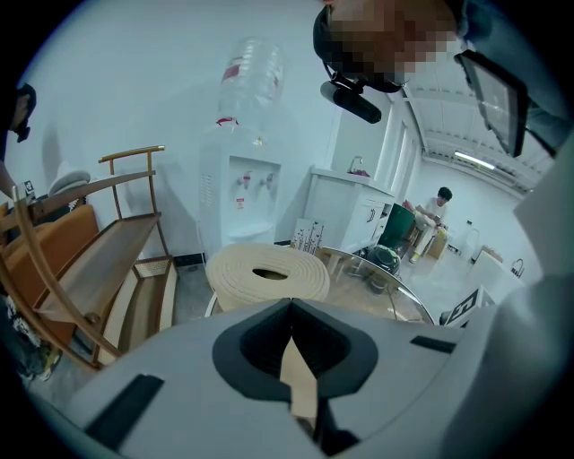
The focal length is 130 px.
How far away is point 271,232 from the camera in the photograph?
2.201 feet

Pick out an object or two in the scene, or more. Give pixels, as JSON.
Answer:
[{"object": "straw hat", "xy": [266, 268]}]

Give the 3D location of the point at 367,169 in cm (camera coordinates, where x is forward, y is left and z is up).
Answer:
(172.9, -116.3, 88.8)

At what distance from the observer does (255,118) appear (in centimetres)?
44.5

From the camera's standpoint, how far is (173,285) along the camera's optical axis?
2.051 feet

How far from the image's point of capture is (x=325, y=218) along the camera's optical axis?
107.4cm

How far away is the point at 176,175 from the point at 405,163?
3.95 m

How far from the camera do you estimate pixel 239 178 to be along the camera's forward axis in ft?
1.53

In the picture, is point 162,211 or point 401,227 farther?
point 401,227

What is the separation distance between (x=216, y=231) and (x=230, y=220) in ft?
0.23

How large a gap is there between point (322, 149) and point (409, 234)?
2.29 m

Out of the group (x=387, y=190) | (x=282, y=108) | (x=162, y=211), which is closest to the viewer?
(x=162, y=211)

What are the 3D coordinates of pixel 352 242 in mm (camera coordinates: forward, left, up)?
(1068, -543, -103)

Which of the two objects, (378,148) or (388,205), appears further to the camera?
(378,148)

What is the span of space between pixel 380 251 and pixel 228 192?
126.1 centimetres

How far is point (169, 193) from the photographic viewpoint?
637 mm

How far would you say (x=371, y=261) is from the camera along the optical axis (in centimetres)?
103.9

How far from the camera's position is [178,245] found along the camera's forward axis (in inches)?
30.73
